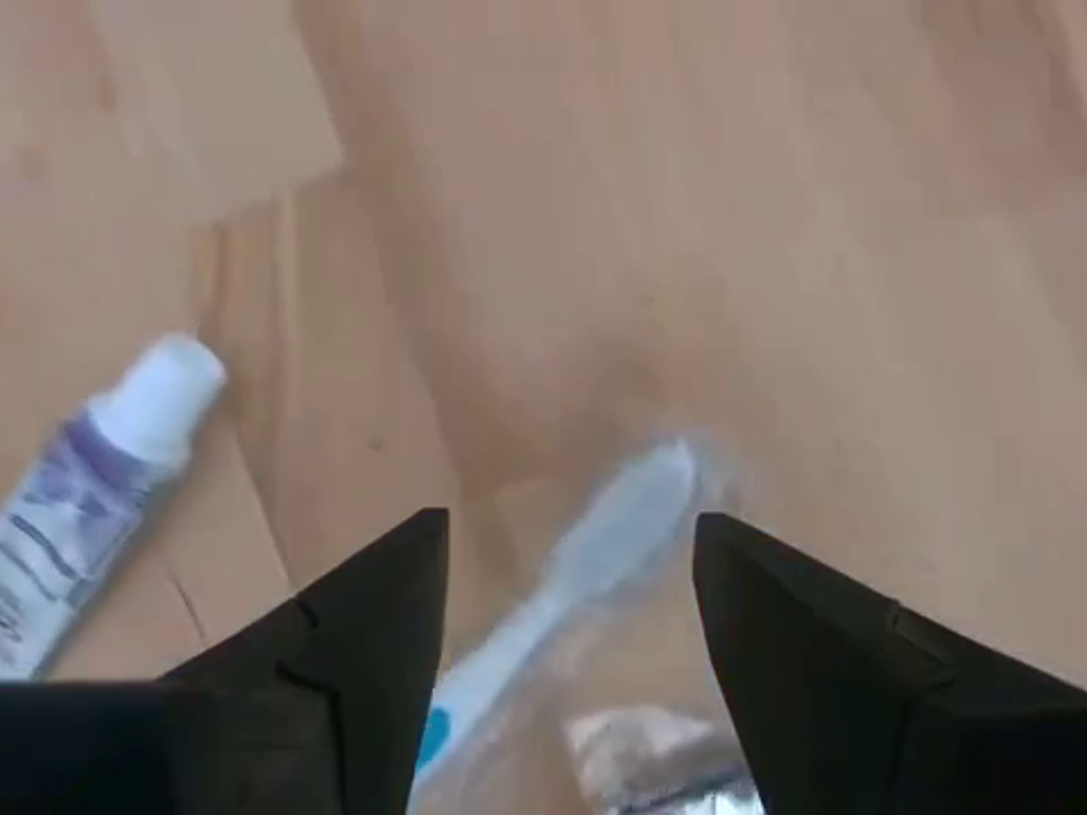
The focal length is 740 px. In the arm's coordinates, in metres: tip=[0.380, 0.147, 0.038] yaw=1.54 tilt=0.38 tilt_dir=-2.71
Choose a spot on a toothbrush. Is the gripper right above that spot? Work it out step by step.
Toothbrush: at (626, 530)
Going straight down, the gripper lands at: (604, 501)
Gap right in the picture ≈ 0.005 m
Gap up in the picture ≈ -0.006 m
Picture right, in the arm's axes = (cos(yaw), sin(yaw)) = (cos(1.54), sin(1.54)) = (0.031, 1.000)
Picture up, in the arm's axes = (-sin(yaw), cos(yaw)) = (-1.000, 0.031)
Move = gap right · picture right + gap up · picture up = 0.005 · (0.031, 1.000) + (-0.006) · (-1.000, 0.031) = (0.006, 0.005) m
New position = tip + move = (0.380, 0.147) + (0.006, 0.005) = (0.386, 0.152) m
Length of the move = √(0.006² + 0.005²) = 0.008 m
Lined up (within 0.02 m)? 0.008 < 0.02, so yes
